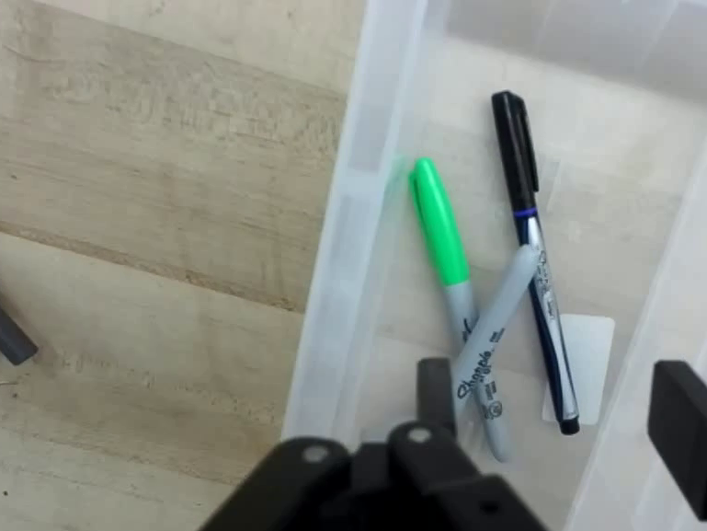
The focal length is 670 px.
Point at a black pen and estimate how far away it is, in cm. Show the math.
Location: (512, 125)
Edge pixels: (506, 91), (568, 434)
Span in pixels = sqrt((568 - 506)^2 + (434 - 91)^2) = 349 px
Physical span: about 14.4 cm
Distance = focal length * physical span / span in pixels = 670 * 14.4 / 349 = 27.6 cm
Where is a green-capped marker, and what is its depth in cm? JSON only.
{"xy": [430, 199], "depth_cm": 26.0}
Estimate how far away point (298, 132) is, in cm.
27.0
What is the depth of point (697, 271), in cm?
28.5
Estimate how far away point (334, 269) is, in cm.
16.5
